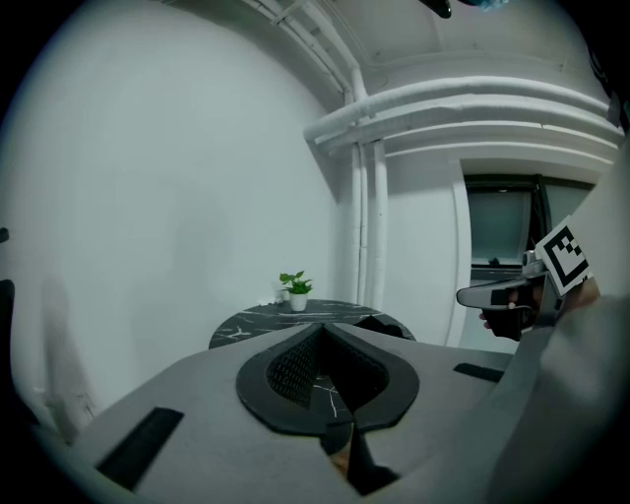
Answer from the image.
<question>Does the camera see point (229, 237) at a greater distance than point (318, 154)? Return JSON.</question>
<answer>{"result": false}</answer>
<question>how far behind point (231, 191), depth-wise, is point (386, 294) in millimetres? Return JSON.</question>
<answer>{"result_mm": 457}</answer>
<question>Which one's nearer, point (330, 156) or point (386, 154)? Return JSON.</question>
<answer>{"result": "point (386, 154)"}</answer>
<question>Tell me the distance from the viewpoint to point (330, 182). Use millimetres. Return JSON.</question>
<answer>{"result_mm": 1341}</answer>
